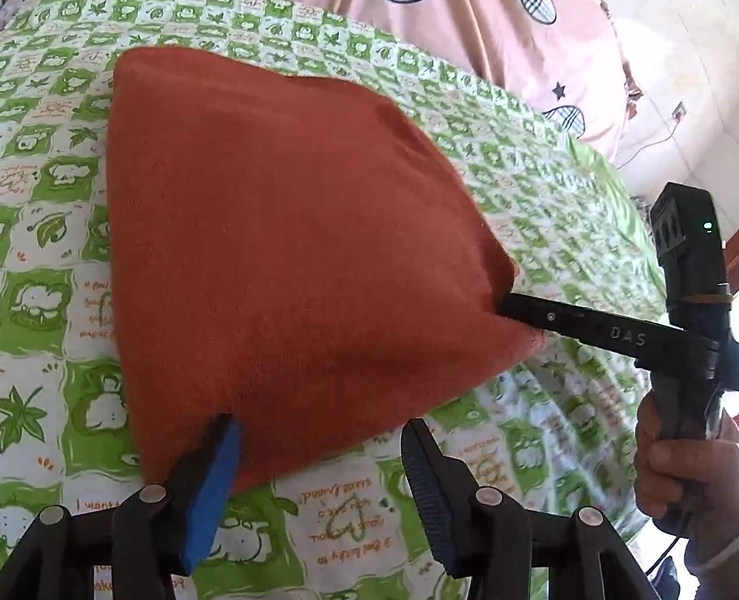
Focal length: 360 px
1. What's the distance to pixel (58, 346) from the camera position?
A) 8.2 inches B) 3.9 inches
B
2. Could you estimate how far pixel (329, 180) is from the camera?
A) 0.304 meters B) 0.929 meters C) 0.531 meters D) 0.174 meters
D
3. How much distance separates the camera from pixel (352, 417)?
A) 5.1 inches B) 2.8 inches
A
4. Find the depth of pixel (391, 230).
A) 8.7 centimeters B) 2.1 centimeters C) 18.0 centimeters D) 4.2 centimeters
C
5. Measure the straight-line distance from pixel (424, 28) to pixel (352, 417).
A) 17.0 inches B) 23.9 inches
B
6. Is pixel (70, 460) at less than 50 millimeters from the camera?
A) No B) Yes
A
